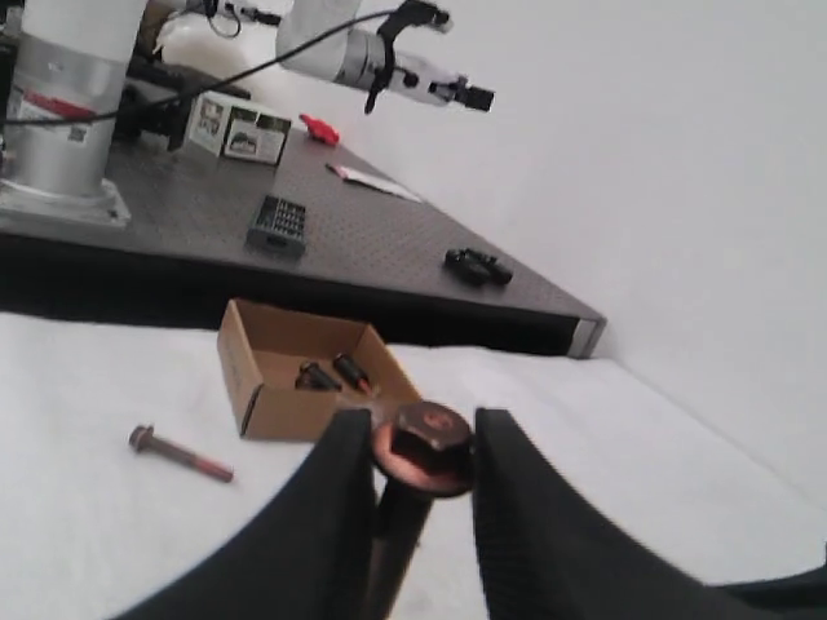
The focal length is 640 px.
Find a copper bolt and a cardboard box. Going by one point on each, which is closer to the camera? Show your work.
Copper bolt: at (142, 439), depth ~ 43.4 cm
Cardboard box: at (234, 128), depth ~ 113.8 cm
Comparison: 43.4 < 113.8
Closer to the camera: copper bolt
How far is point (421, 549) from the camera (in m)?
0.451
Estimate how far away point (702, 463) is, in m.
0.773
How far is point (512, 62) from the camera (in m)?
1.325
